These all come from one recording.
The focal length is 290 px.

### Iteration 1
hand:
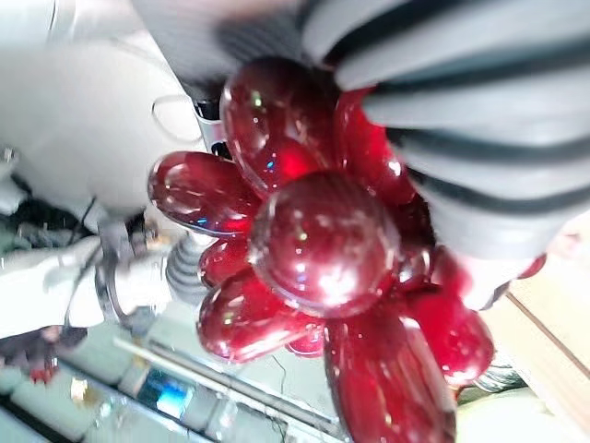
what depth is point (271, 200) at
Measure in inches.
Maybe 2.4 in.
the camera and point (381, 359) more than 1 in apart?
yes

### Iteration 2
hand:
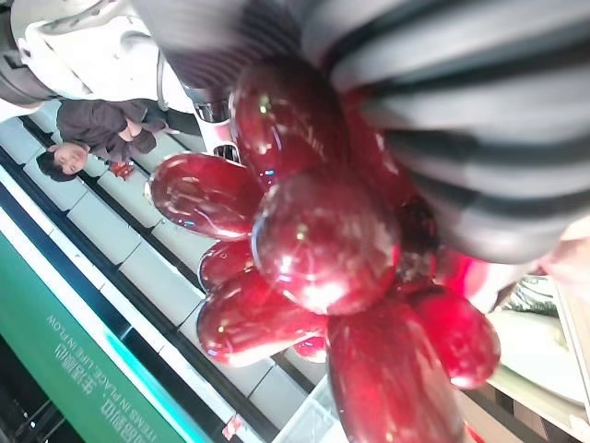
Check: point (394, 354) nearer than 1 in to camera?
no
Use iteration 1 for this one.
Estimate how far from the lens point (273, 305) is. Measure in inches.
It's about 3.0 in away.

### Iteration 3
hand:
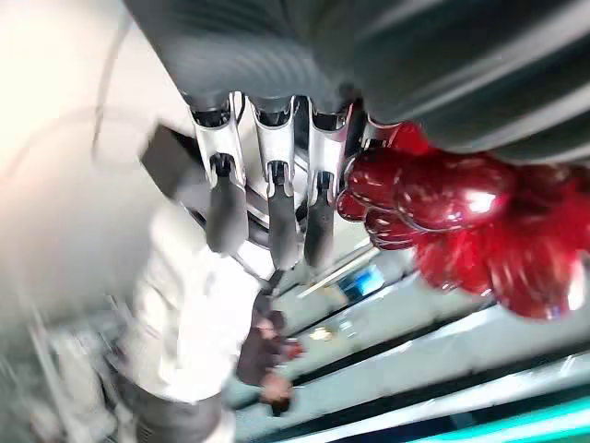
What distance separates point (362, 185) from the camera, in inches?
4.8 in, roughly.
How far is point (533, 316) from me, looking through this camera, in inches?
Somewhere near 3.9 in.
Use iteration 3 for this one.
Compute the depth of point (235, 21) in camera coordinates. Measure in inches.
About 3.1 in from the camera.
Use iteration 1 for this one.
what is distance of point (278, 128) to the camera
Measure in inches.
2.8 in.
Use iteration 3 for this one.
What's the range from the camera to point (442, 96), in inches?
2.5 in or so.
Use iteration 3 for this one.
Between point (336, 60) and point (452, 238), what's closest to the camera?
The nearer one is point (336, 60).
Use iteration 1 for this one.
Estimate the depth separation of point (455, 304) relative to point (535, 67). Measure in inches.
The gap is 1.4 in.
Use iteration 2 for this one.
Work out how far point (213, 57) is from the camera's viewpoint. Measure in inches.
It's 3.1 in away.
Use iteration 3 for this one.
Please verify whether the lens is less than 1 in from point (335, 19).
no
